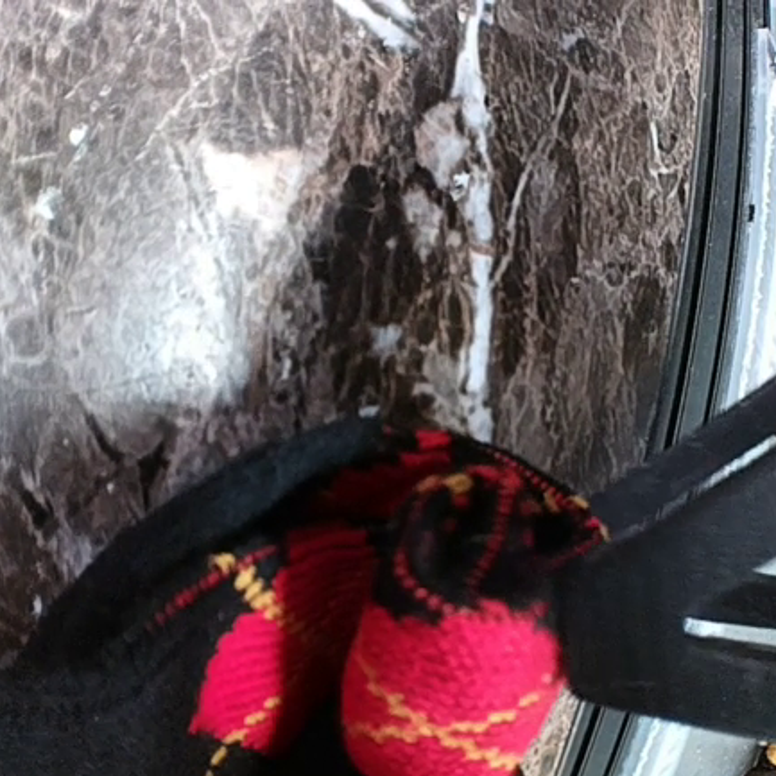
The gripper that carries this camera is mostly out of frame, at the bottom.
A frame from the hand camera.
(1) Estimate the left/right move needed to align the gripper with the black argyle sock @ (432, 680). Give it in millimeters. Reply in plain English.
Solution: 2 mm left, roughly.
